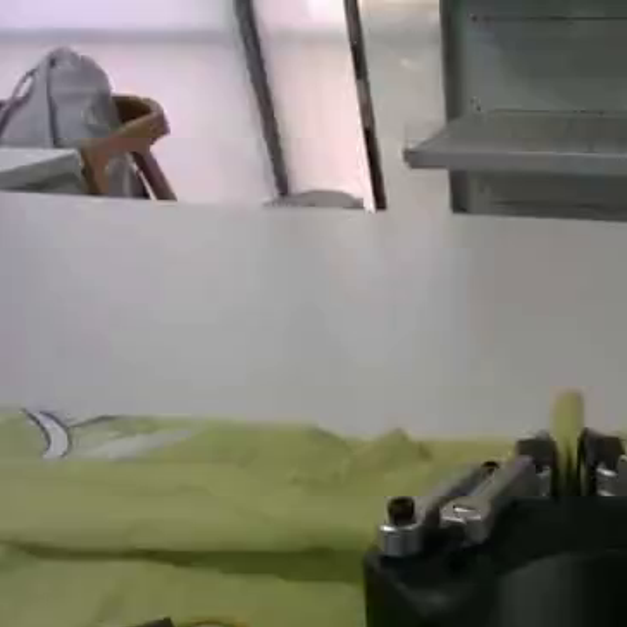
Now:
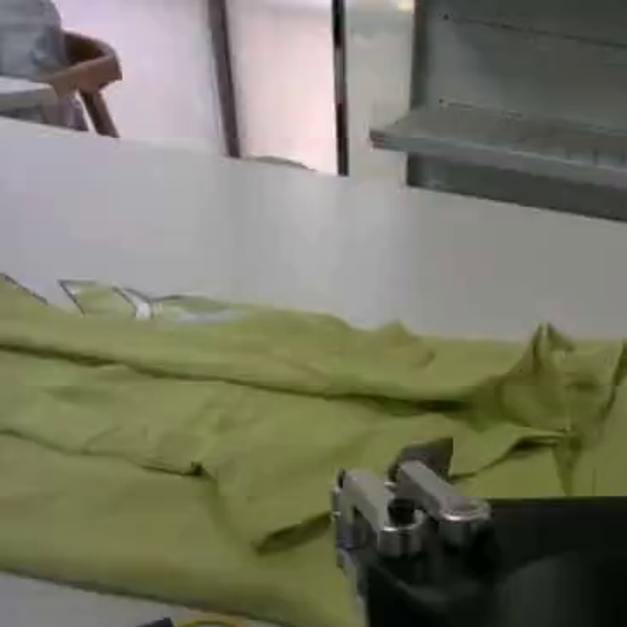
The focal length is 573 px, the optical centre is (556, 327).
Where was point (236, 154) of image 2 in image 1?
[285, 191]
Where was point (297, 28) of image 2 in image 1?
[330, 55]
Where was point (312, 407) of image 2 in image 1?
[257, 597]
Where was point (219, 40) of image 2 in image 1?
[257, 80]
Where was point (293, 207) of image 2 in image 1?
[294, 259]
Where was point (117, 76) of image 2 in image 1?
[165, 131]
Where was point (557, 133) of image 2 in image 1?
[606, 126]
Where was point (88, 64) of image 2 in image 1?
[136, 124]
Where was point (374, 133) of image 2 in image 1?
[410, 154]
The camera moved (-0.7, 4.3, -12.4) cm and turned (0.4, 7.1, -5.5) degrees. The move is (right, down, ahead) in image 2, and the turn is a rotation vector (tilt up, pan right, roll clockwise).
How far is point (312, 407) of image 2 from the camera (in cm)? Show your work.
Match in image 1: (257, 597)
Lens distortion: small
Without the rotation = (257, 597) rotated by (-0.4, -7.1, 5.5) degrees = (131, 588)
Disparity in x = 131 − 312 = -181 px
Pixels from centre = 131 − 556 = -425 px
Depth = (focal length × move right − pixels from centre × move ahead) / disparity = (573 × (-0.7) − (-425) × (-12.4)) / (-181) = (-401.1 − 5270) / (-181) = -5671.1 / (-181) = 31.3 cm
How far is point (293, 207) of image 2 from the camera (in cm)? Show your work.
Match in image 1: (294, 259)
Lens distortion: small
Without the rotation = (294, 259) rotated by (-0.4, -7.1, 5.5) degrees = (211, 229)
Disparity in x = 211 − 293 = -82 px
Pixels from centre = 211 − 556 = -345 px
Depth = (focal length × move right − pixels from centre × move ahead) / disparity = (573 × (-0.7) − (-345) × (-12.4)) / (-82) = (-401.1 − 4278) / (-82) = -4679.1 / (-82) = 57.1 cm
